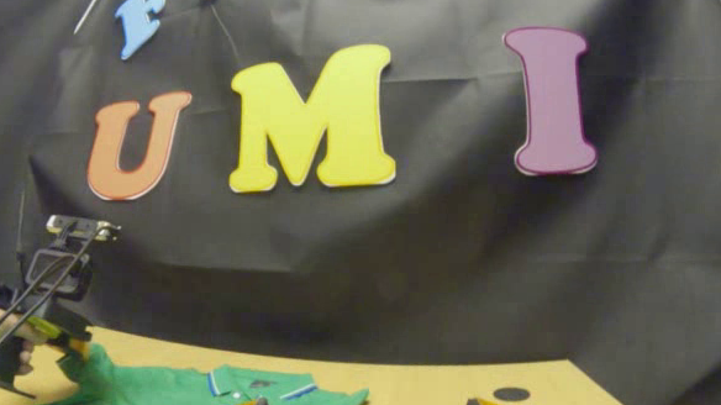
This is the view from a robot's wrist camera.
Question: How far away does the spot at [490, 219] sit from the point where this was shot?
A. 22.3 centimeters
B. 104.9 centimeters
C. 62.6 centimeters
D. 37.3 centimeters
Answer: C

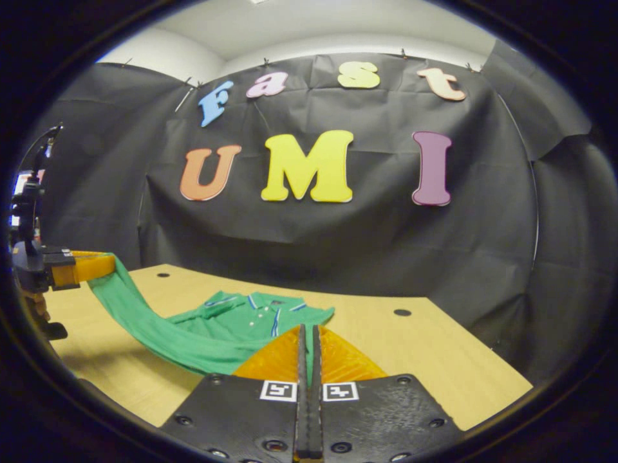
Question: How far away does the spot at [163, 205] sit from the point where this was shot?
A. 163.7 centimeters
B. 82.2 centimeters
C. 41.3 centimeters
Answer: B

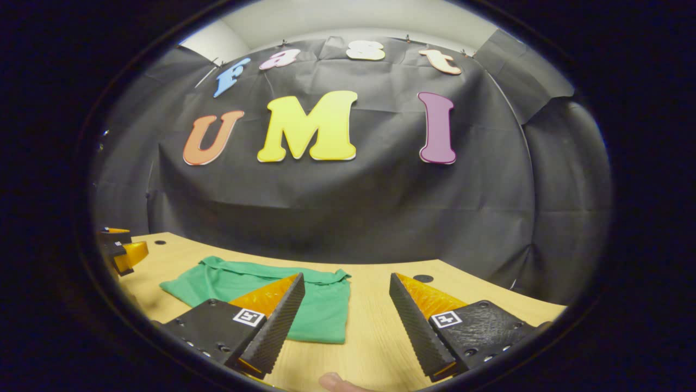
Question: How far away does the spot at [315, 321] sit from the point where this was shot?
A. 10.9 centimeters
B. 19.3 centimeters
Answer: B

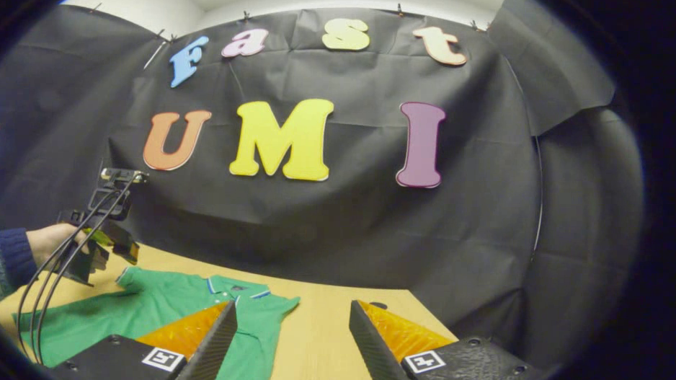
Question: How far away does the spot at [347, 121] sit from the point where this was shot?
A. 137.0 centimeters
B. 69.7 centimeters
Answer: B

